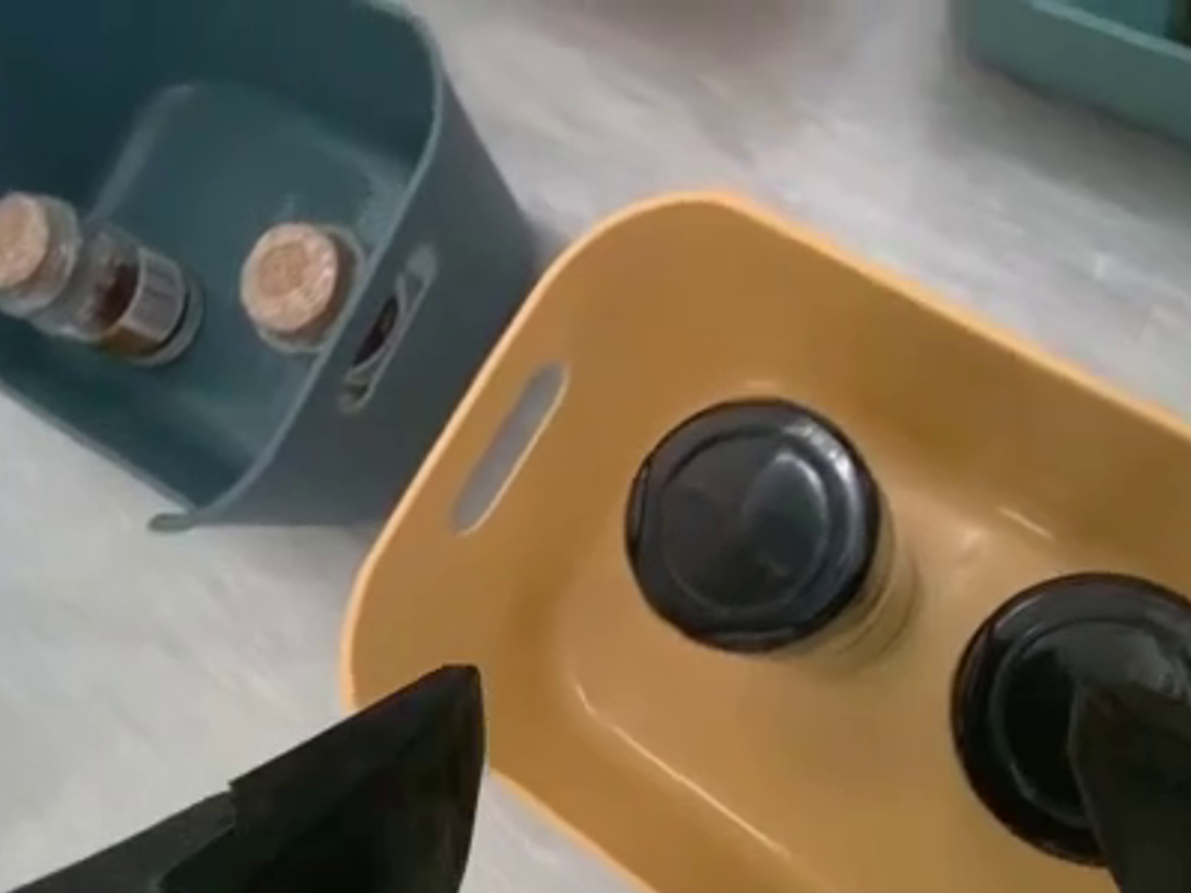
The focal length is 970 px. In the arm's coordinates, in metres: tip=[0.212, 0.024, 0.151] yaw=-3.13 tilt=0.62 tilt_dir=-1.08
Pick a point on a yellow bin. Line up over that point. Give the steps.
Yellow bin: pixel (756, 778)
Spot straight below the gripper: (913, 713)
Gap right in the image ≈ -0.041 m
Gap up in the image ≈ -0.017 m
Image right, in the arm's axes = (cos(yaw), sin(yaw)) = (cos(-3.13), sin(-3.13)) = (-1.000, -0.012)
Image up, in the arm's axes = (-sin(yaw), cos(yaw)) = (0.012, -1.000)
Move = gap right × image right + gap up × image up = -0.041 × (-1.000, -0.012) + (-0.017) × (0.012, -1.000) = (0.041, 0.017) m
Target = tip + move = (0.212, 0.024) + (0.041, 0.017) = (0.253, 0.041) m
Distance to move = √(0.041² + 0.017²) = 0.044 m
Lined up already (within 0.02 m)? 0.044 ≥ 0.02, so no
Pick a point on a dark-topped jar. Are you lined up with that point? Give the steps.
Dark-topped jar: pixel (771, 565)
Spot straight below the gripper: (913, 713)
Gap right in the image ≈ -0.012 m
Gap up in the image ≈ 0.023 m
Image right, in the arm's axes = (cos(yaw), sin(yaw)) = (cos(-3.13), sin(-3.13)) = (-1.000, -0.012)
Image up, in the arm's axes = (-sin(yaw), cos(yaw)) = (0.012, -1.000)
Move = gap right × image right + gap up × image up = -0.012 × (-1.000, -0.012) + 0.023 × (0.012, -1.000) = (0.012, -0.023) m
Target = tip + move = (0.212, 0.024) + (0.012, -0.023) = (0.224, 0.001) m
Distance to move = √(0.012² + (-0.023)²) = 0.026 m
Lined up (within 0.02 m)? 0.026 ≥ 0.02, so no
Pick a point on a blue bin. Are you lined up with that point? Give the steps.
Blue bin: pixel (213, 117)
Spot straight below the gripper: (913, 713)
Gap right in the image ≈ -0.238 m
Gap up in the image ≈ 0.212 m
Image right, in the arm's axes = (cos(yaw), sin(yaw)) = (cos(-3.13), sin(-3.13)) = (-1.000, -0.012)
Image up, in the arm's axes = (-sin(yaw), cos(yaw)) = (0.012, -1.000)
Move = gap right × image right + gap up × image up = -0.238 × (-1.000, -0.012) + 0.212 × (0.012, -1.000) = (0.241, -0.209) m
Target = tip + move = (0.212, 0.024) + (0.241, -0.209) = (0.453, -0.185) m
Distance to move = √(0.241² + (-0.209)²) = 0.319 m
Lined up (within 0.02 m)? 0.319 ≥ 0.02, so no
